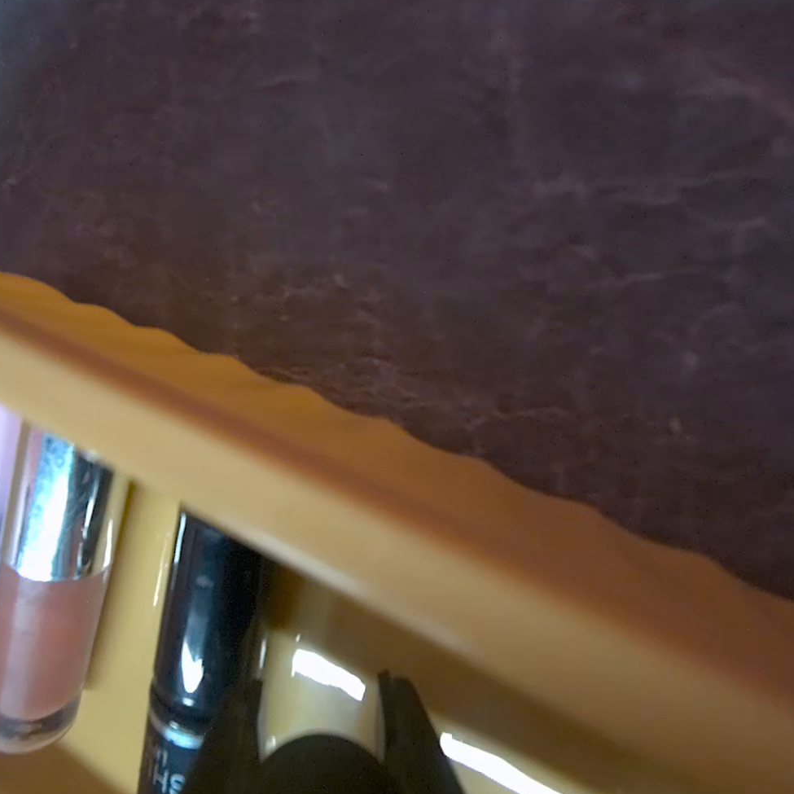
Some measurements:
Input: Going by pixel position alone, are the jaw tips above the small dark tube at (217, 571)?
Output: Nope.
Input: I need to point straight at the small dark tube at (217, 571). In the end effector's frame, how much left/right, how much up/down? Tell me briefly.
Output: Move the gripper 1.8 cm left and 2.0 cm up.
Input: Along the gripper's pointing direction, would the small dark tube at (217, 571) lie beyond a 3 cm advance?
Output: Nope.
